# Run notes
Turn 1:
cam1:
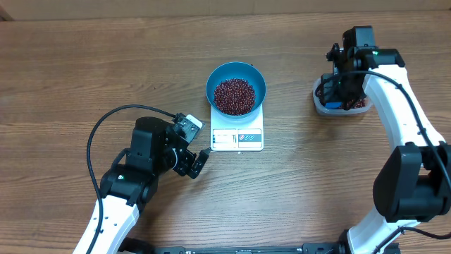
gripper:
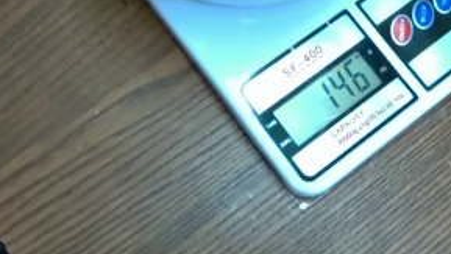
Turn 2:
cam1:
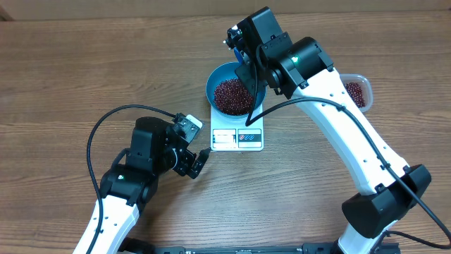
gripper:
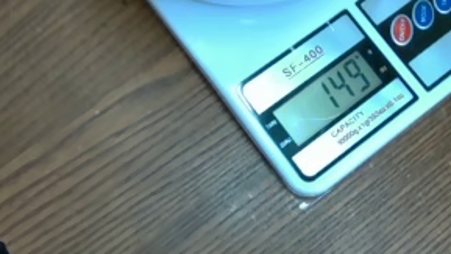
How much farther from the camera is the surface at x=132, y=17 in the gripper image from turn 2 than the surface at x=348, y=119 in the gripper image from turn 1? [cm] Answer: 4.1
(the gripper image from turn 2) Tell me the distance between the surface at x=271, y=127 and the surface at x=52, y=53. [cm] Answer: 12.4
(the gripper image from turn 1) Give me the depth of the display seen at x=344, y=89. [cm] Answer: 23.5
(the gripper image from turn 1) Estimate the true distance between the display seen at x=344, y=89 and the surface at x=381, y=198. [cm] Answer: 5.5
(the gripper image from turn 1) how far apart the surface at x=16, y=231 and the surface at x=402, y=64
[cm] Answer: 19.8
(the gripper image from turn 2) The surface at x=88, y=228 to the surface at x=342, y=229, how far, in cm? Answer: 11.8
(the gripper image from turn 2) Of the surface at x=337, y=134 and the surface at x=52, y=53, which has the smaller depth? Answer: surface at x=337, y=134
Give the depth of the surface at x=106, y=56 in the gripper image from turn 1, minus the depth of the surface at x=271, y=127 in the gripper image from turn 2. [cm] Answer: 3.5
